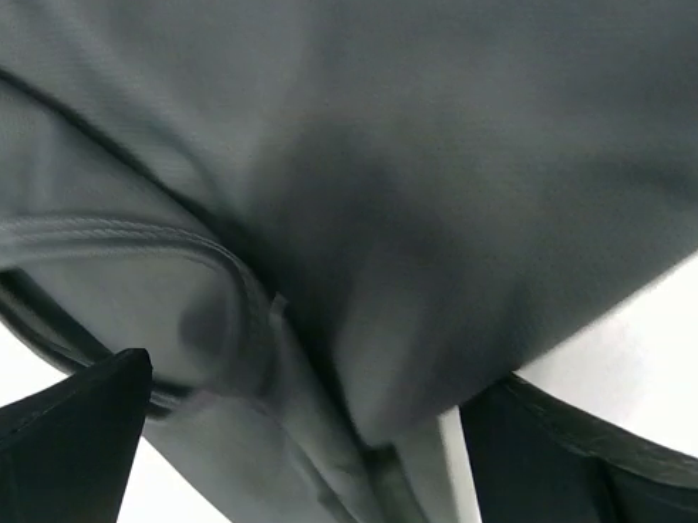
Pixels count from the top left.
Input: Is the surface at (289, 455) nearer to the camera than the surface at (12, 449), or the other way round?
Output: the surface at (12, 449)
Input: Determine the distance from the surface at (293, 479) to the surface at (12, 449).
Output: 3.4 inches
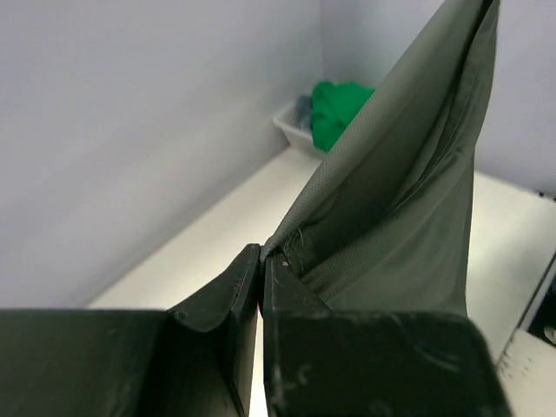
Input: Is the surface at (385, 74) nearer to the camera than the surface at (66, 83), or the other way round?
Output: the surface at (66, 83)
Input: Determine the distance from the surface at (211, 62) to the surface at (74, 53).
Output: 11.2 inches
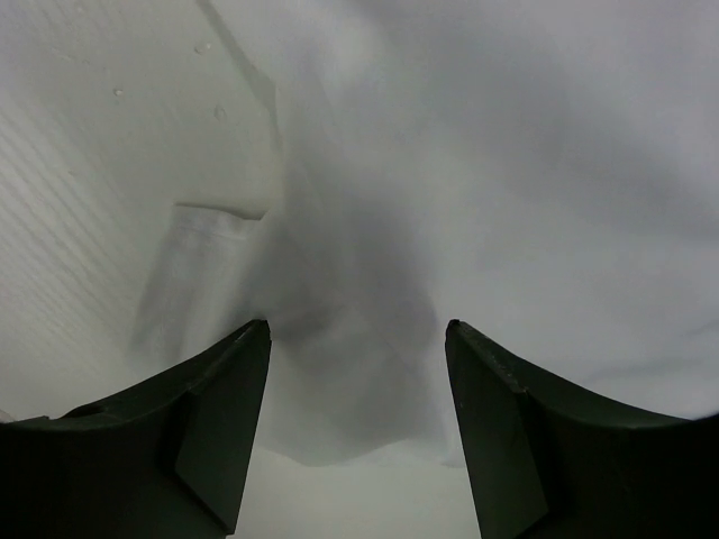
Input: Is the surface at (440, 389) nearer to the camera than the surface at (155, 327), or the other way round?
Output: the surface at (155, 327)
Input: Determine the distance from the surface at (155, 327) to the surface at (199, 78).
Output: 3.8 inches
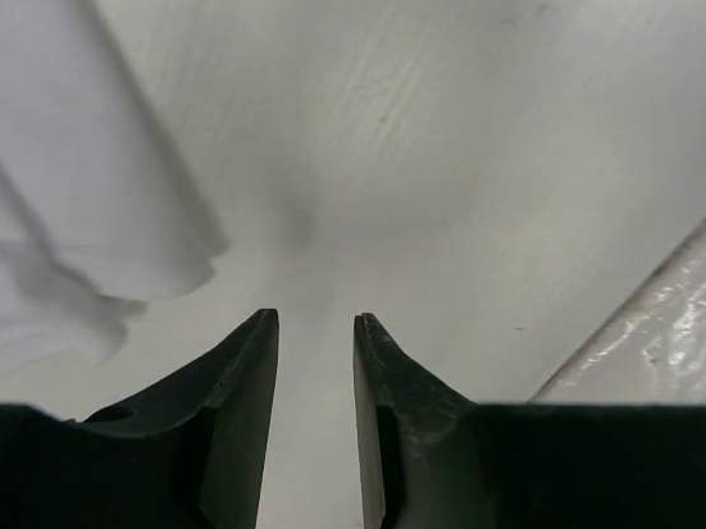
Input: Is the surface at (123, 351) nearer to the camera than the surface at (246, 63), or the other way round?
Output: the surface at (246, 63)
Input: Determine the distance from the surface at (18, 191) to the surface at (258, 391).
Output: 3.6 inches
